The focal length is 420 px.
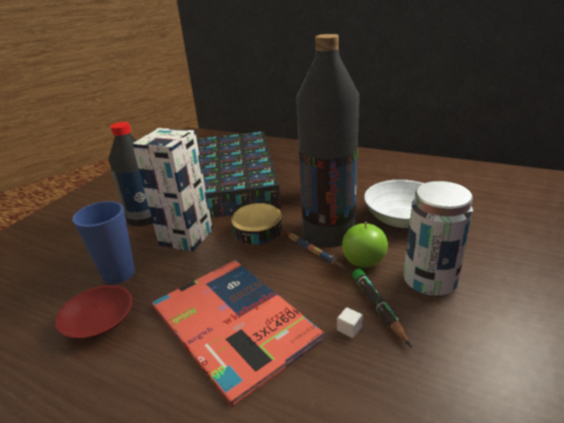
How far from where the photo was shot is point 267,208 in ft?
2.378

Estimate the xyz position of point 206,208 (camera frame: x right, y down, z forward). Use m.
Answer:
(-0.128, -0.005, 0.712)

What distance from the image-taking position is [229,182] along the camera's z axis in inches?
30.71

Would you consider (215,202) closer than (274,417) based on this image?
No

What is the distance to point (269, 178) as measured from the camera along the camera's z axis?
78.5cm

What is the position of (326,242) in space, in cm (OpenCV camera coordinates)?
(7.1, 5.0, 67.1)

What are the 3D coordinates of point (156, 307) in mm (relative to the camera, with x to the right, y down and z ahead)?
(-170, 129, 569)

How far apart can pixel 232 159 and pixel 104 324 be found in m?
0.430

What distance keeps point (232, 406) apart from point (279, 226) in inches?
12.48

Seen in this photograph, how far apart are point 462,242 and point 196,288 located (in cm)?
35.9

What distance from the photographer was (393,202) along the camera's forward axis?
0.768 m

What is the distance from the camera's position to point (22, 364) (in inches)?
20.13

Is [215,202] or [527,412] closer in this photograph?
[527,412]

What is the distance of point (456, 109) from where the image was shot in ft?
3.082

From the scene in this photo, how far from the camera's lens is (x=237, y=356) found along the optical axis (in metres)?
0.489

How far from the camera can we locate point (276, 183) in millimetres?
765

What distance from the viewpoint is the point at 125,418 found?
44.2 cm

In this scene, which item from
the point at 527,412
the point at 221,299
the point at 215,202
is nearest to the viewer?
the point at 527,412

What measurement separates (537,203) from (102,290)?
29.02 inches

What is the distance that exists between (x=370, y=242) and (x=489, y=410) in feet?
0.801

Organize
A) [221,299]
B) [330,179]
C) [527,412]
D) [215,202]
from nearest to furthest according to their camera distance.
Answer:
[527,412], [221,299], [330,179], [215,202]

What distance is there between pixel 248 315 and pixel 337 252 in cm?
19.0
